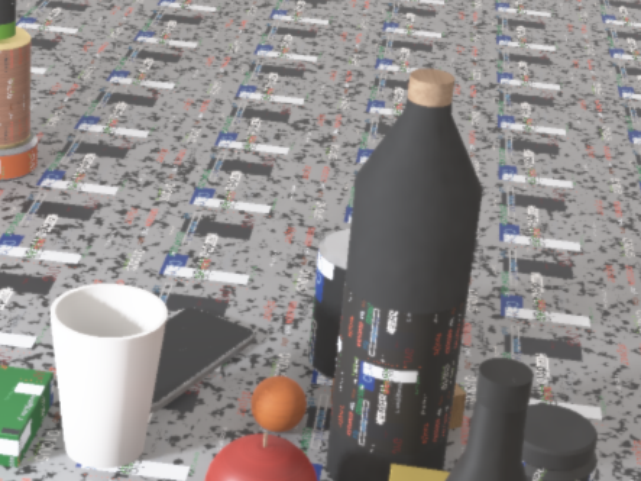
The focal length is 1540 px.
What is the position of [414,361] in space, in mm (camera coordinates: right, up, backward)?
(65, -84, -1071)

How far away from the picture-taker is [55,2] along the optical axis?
6.859 feet

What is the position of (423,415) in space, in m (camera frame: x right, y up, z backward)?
(0.073, -0.123, -1.095)

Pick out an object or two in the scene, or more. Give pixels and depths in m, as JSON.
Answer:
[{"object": "cup", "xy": [106, 370], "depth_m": 1.081}]

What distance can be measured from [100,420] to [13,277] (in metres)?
0.312

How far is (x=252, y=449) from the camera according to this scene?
103.9 centimetres

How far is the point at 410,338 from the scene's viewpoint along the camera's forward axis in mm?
1063

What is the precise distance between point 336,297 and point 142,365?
0.199m

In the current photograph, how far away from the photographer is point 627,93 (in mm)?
1960

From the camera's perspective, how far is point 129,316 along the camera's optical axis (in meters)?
1.145

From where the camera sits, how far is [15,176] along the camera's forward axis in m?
1.556

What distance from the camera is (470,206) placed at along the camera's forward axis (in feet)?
3.400

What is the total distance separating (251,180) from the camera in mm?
1613
